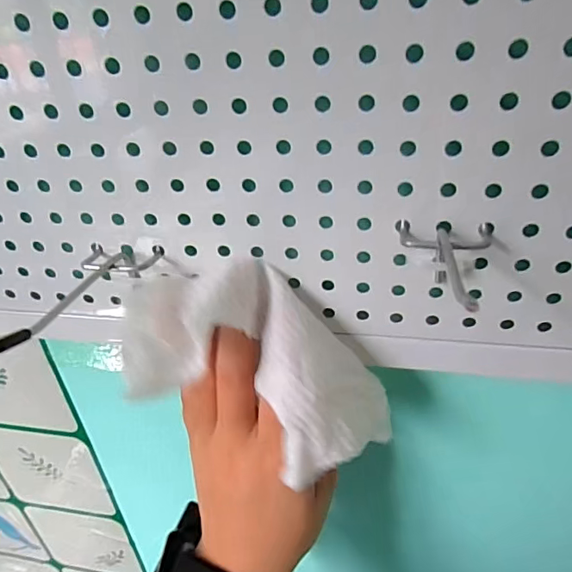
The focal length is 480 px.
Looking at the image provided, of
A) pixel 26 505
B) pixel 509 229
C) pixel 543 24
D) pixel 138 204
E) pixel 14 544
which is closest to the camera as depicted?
pixel 543 24

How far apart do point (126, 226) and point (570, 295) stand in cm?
19.5

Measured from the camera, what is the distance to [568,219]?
7.09 inches

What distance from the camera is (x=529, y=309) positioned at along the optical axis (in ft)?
0.68

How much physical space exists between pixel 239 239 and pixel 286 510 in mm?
135

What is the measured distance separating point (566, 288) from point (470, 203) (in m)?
0.06

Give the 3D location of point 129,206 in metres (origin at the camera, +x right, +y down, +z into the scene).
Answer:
(-0.070, -0.036, 0.217)

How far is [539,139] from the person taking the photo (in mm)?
166

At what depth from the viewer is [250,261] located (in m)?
0.22

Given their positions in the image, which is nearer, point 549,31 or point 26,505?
point 549,31

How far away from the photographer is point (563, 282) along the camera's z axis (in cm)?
19.6

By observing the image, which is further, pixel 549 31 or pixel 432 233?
pixel 432 233

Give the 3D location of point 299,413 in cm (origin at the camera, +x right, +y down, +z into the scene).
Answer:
(0.6, 5.3, 20.1)

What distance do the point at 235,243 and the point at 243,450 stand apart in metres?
0.10

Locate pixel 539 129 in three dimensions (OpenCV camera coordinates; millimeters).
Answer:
(86, -53, 164)

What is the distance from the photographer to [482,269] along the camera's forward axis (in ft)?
0.65

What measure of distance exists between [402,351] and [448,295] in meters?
0.04

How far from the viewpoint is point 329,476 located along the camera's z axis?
9.84 inches

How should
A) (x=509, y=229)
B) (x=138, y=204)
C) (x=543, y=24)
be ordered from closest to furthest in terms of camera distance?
(x=543, y=24), (x=509, y=229), (x=138, y=204)

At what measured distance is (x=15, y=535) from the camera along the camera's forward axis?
493 millimetres

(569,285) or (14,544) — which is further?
(14,544)

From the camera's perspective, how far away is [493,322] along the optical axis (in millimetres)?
215
